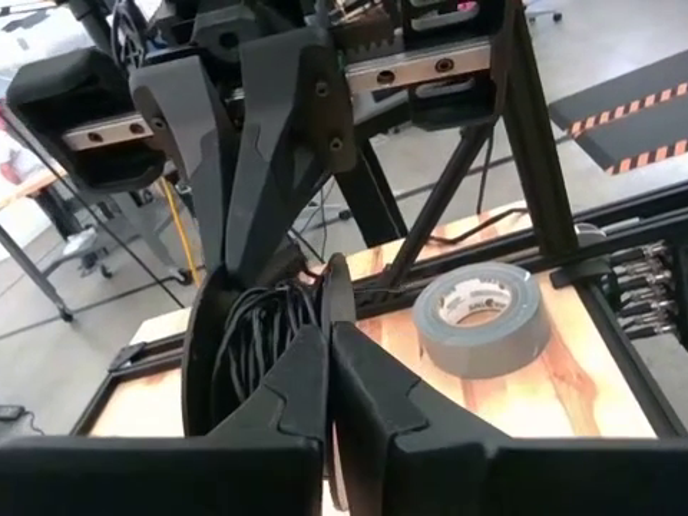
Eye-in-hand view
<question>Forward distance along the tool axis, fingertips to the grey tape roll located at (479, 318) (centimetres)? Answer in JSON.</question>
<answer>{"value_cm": 35.7}</answer>
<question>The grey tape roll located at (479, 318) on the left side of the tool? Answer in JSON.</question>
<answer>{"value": false}</answer>
